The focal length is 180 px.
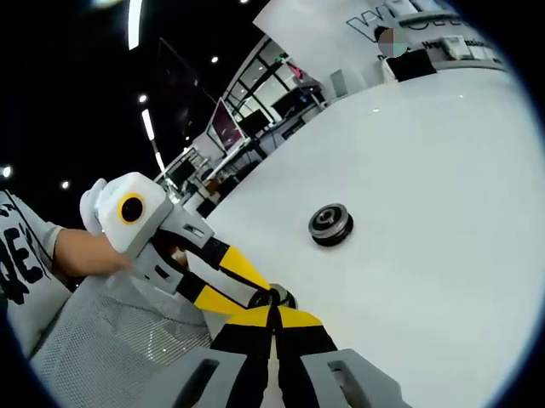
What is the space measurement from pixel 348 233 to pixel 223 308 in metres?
0.125

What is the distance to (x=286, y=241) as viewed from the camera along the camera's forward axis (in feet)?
0.695

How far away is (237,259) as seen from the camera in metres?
0.147

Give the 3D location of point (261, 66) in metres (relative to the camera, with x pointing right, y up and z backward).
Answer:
(-0.233, 2.641, -2.344)

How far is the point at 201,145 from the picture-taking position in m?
3.669

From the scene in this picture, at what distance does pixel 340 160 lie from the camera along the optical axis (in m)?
0.277

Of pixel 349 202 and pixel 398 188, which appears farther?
pixel 349 202

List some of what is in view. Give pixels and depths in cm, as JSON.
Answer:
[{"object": "wheel", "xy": [281, 297], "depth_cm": 13.4}]

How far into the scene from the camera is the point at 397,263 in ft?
0.341

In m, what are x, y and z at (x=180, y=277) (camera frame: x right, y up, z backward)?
(-0.081, -0.053, -0.135)

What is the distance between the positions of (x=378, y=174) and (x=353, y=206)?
0.056 meters

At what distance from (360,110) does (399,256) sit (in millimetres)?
506

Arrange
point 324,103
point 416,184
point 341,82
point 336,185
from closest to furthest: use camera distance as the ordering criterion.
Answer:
point 416,184, point 336,185, point 341,82, point 324,103

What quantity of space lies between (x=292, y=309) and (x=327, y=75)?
223.0 cm

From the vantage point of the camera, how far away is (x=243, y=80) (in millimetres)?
2713

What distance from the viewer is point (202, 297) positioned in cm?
12.9

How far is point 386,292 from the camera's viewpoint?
0.314 ft

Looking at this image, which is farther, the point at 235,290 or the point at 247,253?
the point at 247,253
